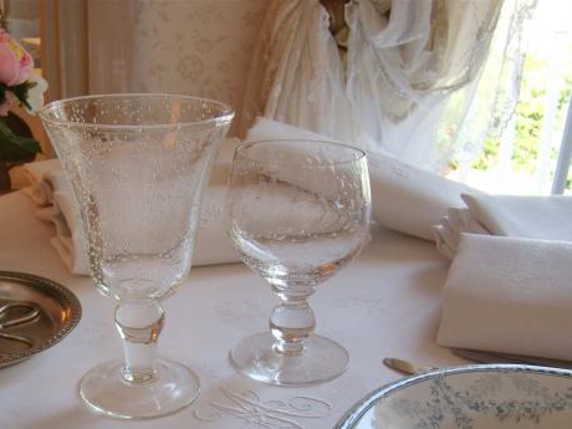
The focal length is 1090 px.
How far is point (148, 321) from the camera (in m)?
0.652
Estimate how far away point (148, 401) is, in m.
0.643
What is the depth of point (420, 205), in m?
0.862
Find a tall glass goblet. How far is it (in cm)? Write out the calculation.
Location: (138, 226)
Endpoints: (136, 95), (141, 415)
Size in pixels = √((141 - 136)² + (415 - 95)²) = 320 px
Physical size ≈ 18.8 cm
Depth = focal length · physical size / size in pixels = 1090 · 18.8 / 320 = 64.0 cm
